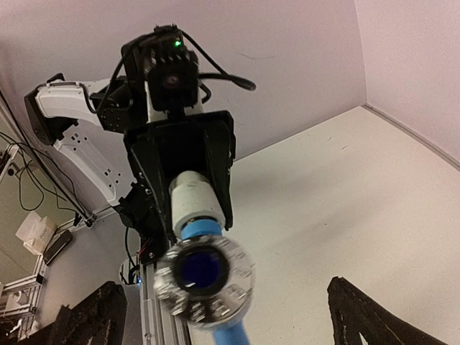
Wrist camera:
Input: Is 3.8 centimeters more than the distance from the fingertips to the silvery knob at pixel (205, 280)? Answer yes or no.
Output: yes
